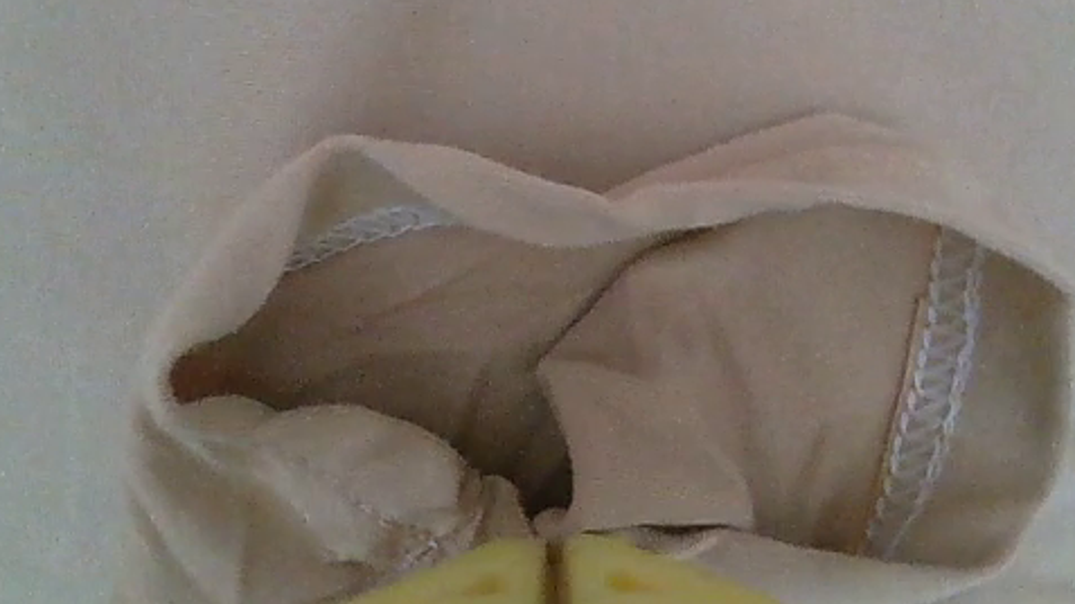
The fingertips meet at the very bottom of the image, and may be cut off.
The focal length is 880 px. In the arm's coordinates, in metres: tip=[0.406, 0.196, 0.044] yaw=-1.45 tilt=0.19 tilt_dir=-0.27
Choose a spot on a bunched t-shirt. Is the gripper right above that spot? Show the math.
Bunched t-shirt: pixel (681, 343)
Spot straight below the gripper: (548, 497)
Offset right in the picture ≈ 0.015 m
Offset up in the picture ≈ 0.019 m
Picture right, in the arm's axes = (cos(yaw), sin(yaw)) = (cos(-1.45), sin(-1.45)) = (0.121, -0.993)
Picture up, in the arm's axes = (-sin(yaw), cos(yaw)) = (0.993, 0.121)
Move = offset right · picture right + offset up · picture up = 0.015 · (0.121, -0.993) + 0.019 · (0.993, 0.121) = (0.021, -0.013) m
Goal = tip + move = (0.406, 0.196) + (0.021, -0.013) = (0.427, 0.183) m
Length of the move = √(0.021² + (-0.013)²) = 0.025 m
Lined up (within 0.02 m)? 0.025 ≥ 0.02, so no
